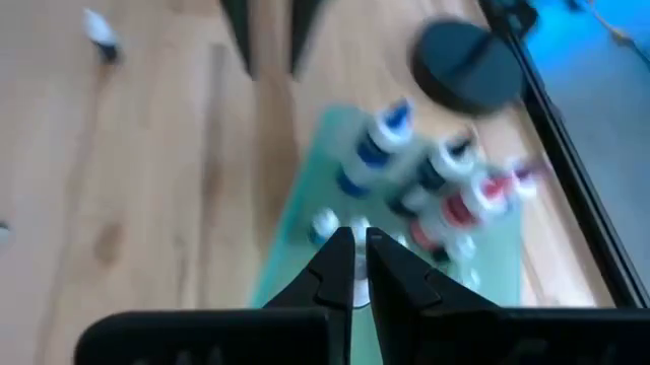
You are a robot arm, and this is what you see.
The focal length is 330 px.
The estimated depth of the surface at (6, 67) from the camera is 29 cm.
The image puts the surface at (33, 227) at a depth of 24 cm.
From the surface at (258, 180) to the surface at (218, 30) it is 19 cm.
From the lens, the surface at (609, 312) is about 4 cm away.
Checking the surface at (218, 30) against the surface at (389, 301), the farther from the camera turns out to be the surface at (218, 30).
